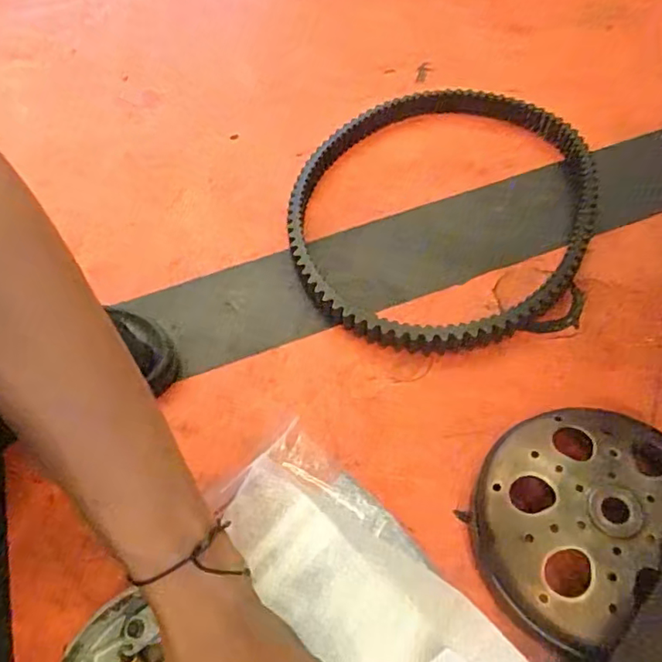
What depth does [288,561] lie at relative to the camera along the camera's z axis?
36.9 centimetres

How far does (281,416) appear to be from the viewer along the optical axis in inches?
17.52

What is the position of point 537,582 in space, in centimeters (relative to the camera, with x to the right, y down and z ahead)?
(12.1, 14.8, 33.3)

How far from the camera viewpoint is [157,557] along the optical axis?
253 millimetres

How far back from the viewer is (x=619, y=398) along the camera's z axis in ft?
1.477

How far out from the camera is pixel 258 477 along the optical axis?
14.97 inches

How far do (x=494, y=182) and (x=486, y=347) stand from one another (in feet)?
0.686

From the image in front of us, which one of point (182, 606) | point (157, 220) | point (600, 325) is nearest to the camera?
point (182, 606)

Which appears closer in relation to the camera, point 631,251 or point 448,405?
point 448,405

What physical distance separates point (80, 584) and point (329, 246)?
0.345 m

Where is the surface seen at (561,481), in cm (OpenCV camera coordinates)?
(14.7, 9.6, 36.0)

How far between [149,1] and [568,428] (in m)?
0.850

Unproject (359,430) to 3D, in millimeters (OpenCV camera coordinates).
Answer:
(22, 77, 439)

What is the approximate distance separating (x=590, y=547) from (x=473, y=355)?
169 millimetres

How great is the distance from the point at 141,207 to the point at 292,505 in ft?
1.254

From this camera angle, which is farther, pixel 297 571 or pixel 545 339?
pixel 545 339

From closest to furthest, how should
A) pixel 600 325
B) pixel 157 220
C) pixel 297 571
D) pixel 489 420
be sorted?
1. pixel 297 571
2. pixel 489 420
3. pixel 600 325
4. pixel 157 220

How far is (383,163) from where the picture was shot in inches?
23.90

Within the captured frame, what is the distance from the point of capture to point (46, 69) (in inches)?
29.72

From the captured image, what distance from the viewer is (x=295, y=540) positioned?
1.221 feet

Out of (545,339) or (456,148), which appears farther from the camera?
(456,148)

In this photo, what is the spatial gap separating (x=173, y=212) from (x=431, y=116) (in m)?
0.309

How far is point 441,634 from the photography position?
1.083ft
